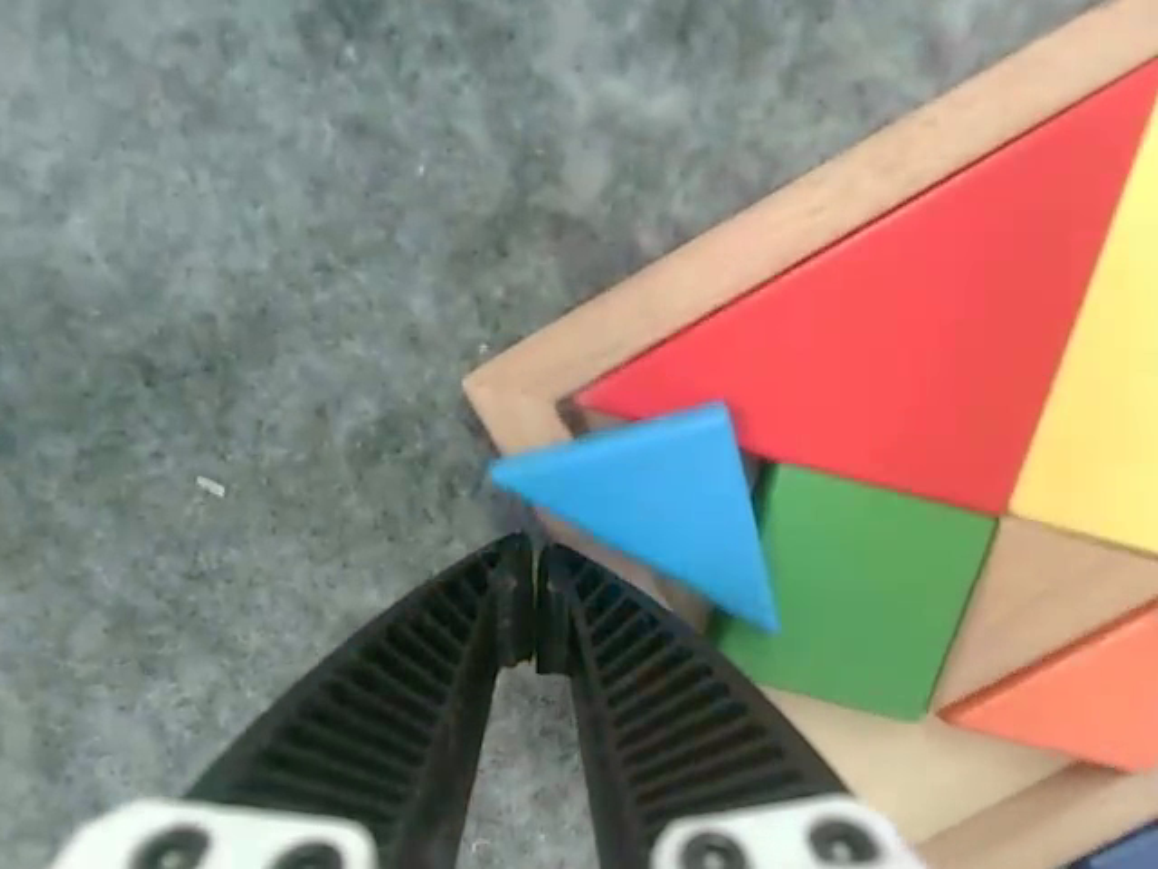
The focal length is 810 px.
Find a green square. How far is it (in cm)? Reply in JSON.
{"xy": [860, 587], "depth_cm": 12.6}
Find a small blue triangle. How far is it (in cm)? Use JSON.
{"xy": [661, 507], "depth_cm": 11.7}
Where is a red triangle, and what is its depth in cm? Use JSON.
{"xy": [905, 344], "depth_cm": 12.0}
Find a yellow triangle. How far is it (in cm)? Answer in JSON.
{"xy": [1113, 417], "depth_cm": 12.4}
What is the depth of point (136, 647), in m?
0.13
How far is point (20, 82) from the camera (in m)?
0.12
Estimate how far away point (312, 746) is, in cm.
8.6
